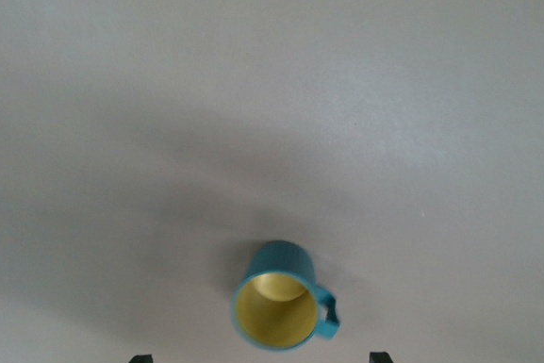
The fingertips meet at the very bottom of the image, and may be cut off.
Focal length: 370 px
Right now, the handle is 19.8 centimeters from the gripper tips.
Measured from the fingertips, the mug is 25.6 centimeters away.
